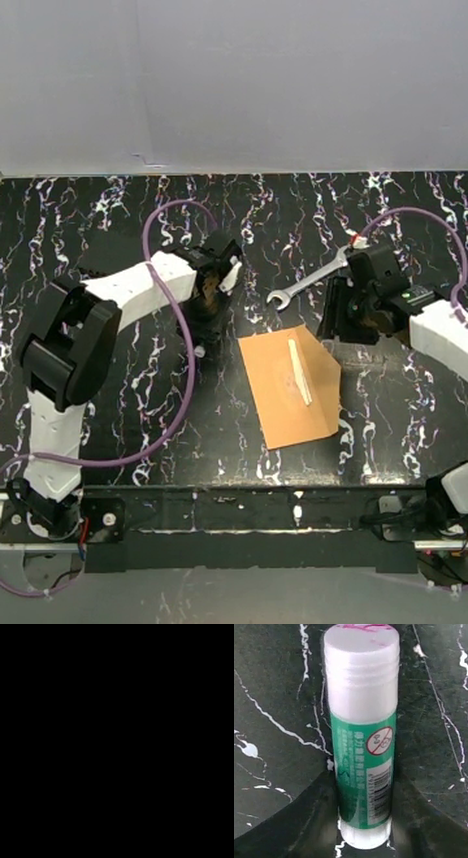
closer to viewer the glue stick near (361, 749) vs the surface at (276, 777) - the glue stick near (361, 749)
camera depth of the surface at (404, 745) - 14 cm
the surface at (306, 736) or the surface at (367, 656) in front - the surface at (367, 656)
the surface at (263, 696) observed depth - 13 cm
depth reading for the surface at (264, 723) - 13 cm
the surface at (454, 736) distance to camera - 14 cm
